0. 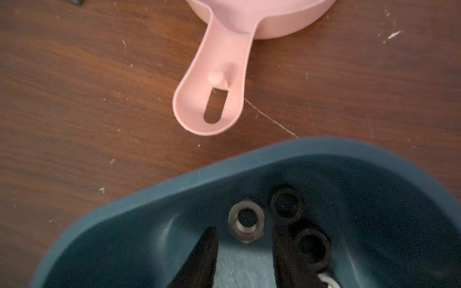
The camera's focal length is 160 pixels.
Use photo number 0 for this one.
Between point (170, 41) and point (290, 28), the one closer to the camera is point (290, 28).
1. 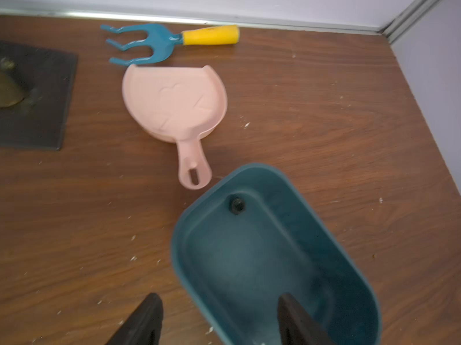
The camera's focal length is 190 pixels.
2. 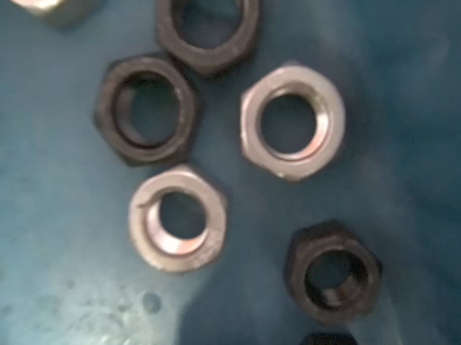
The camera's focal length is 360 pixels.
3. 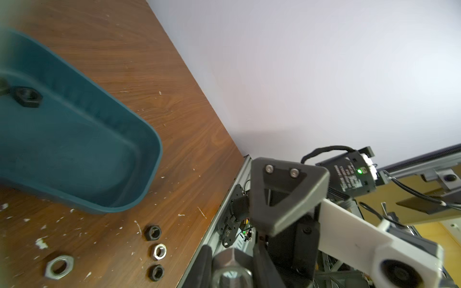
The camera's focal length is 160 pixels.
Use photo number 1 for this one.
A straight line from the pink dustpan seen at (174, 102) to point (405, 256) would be 47 cm long.
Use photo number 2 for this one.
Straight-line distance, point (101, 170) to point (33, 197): 2 cm.
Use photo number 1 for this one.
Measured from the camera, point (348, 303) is 26 cm away.
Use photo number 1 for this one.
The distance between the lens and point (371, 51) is 53 cm.
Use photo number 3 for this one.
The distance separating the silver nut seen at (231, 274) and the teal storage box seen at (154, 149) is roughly 29 cm.
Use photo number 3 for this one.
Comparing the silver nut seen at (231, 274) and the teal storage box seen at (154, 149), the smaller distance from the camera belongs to the silver nut.
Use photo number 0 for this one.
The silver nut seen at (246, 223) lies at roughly 11 cm from the camera.
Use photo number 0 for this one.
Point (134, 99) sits 14 cm from the camera.
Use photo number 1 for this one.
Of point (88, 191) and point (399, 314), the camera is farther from point (399, 314).
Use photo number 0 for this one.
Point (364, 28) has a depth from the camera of 13 cm.
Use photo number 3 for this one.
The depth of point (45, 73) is 24 cm.
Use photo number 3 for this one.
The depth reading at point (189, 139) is 48 cm.
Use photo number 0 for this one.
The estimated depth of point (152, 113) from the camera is 14 cm.
